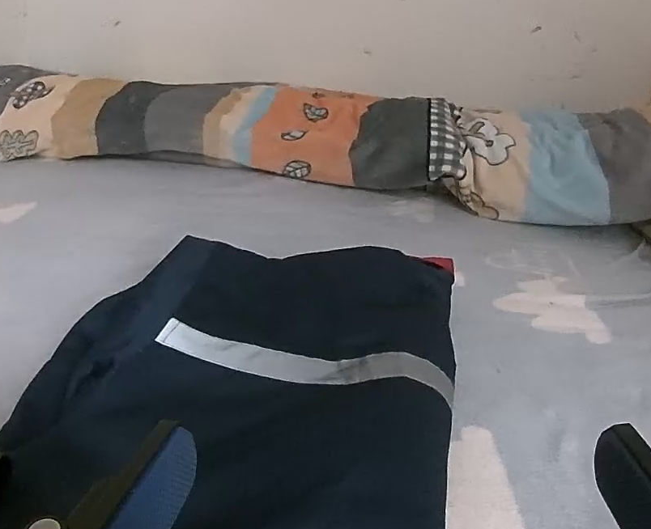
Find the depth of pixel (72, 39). Around 125.9 centimetres
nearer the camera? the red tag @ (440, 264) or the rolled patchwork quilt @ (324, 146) The red tag
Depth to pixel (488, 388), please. Around 36.4 centimetres
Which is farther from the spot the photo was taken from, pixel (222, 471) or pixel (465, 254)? Pixel (465, 254)
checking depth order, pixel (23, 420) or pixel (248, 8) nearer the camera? Pixel (23, 420)
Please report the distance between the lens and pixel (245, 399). Around 28.6 centimetres
